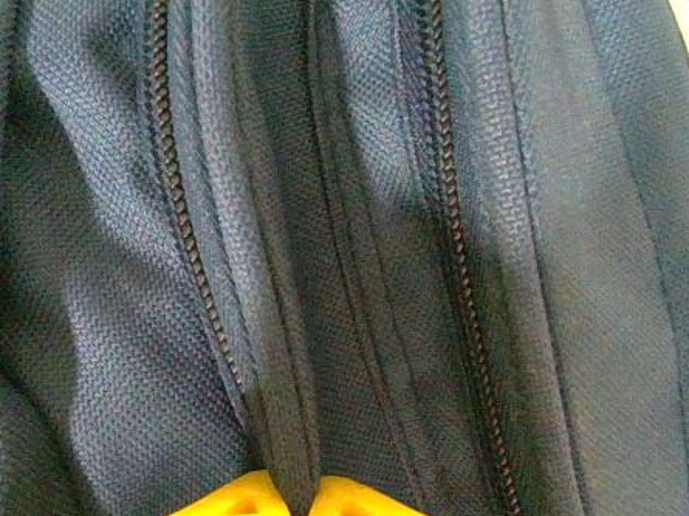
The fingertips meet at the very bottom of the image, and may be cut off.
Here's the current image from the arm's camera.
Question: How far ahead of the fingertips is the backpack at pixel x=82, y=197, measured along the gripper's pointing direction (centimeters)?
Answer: Roughly 2.0 cm.

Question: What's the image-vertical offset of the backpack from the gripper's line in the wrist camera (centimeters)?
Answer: Up by 4.4 cm.

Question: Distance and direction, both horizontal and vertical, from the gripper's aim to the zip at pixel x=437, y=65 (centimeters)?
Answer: Right by 1.9 cm / up by 6.2 cm.

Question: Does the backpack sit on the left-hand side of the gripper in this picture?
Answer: Yes.

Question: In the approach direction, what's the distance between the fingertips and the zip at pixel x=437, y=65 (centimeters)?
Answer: Roughly 2.5 cm.

